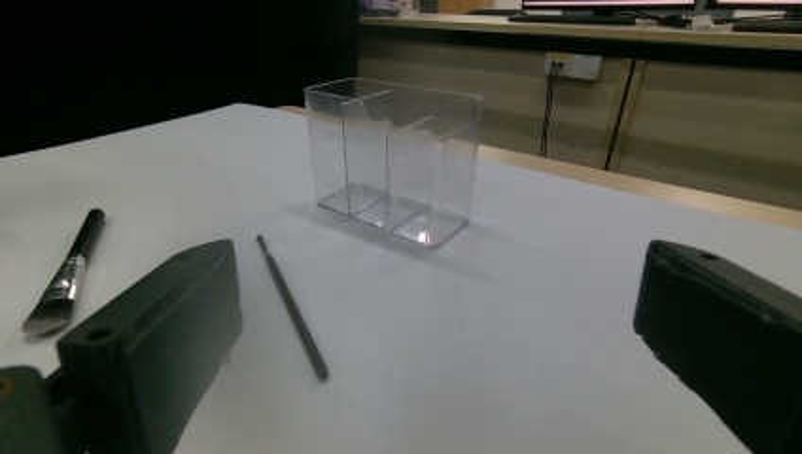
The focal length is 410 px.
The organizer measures 13.0 cm across.
